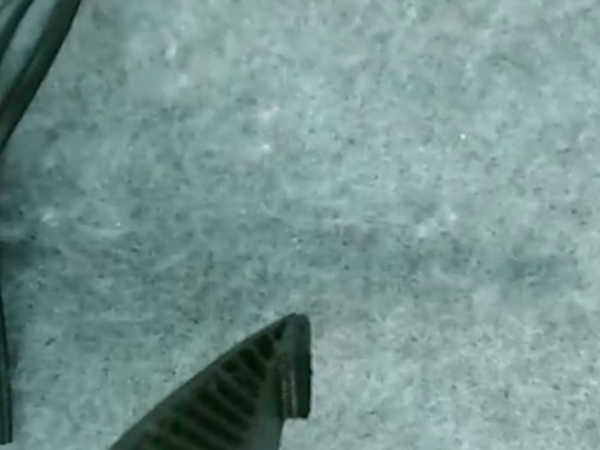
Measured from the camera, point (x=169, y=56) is 161 mm away.
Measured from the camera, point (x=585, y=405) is 151 mm away.
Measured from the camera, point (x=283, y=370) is 111 mm away.
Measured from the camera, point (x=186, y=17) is 160 mm away.
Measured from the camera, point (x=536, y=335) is 151 mm away.
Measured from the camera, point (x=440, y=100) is 151 mm away.
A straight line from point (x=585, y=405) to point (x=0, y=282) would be 147 mm long.
